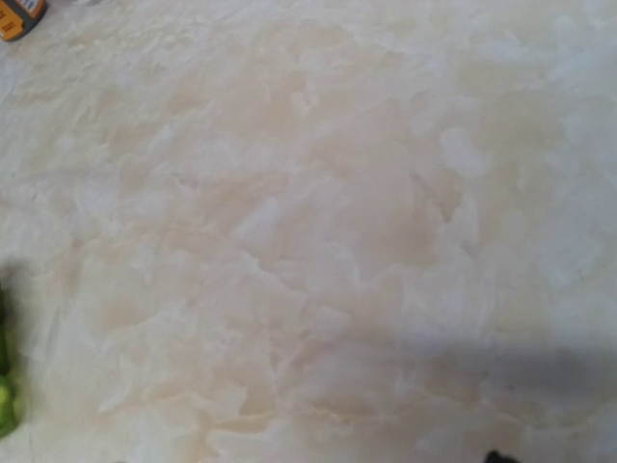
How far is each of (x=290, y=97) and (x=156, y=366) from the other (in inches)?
5.32

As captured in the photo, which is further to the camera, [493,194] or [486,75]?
[486,75]

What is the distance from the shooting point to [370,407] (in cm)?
15.8

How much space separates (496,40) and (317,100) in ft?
0.283

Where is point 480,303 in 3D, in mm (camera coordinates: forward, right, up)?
(160, 60, -24)

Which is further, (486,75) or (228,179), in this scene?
(228,179)

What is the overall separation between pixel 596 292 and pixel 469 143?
0.075 m

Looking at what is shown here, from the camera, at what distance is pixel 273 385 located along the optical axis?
0.568ft

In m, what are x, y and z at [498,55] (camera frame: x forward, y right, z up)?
(0.199, 0.085, 0.077)

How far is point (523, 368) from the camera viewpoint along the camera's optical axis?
14.6 cm

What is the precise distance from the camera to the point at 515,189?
0.566ft

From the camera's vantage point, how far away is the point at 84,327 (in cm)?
21.4

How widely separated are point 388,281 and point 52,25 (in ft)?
1.158

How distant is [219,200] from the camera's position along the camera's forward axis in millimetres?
217

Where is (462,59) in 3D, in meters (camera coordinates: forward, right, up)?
(0.205, 0.070, 0.076)

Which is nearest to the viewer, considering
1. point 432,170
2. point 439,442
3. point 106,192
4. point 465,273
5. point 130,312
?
point 439,442

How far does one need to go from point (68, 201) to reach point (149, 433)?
0.139 meters

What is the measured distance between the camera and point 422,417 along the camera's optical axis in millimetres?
151

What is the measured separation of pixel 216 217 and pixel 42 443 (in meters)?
0.130

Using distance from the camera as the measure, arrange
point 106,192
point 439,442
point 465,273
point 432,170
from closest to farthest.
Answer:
point 439,442, point 465,273, point 432,170, point 106,192

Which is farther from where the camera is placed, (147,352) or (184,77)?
(184,77)

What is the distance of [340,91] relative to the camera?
0.722 feet

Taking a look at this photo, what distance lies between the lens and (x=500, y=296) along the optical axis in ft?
0.520
